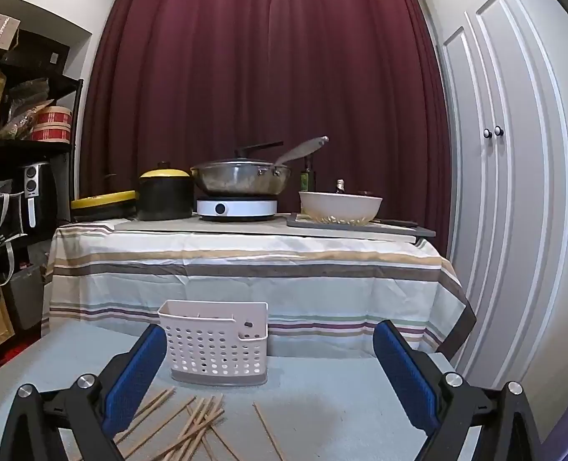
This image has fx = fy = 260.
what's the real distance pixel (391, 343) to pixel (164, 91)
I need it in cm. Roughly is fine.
Around 133 centimeters, point to point.
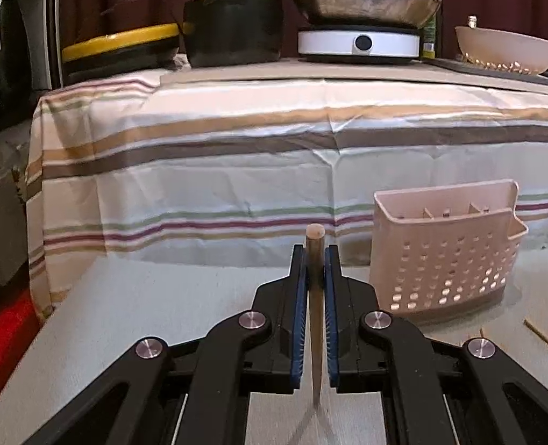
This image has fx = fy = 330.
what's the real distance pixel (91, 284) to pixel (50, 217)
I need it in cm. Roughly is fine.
Around 26 centimeters, point to point.
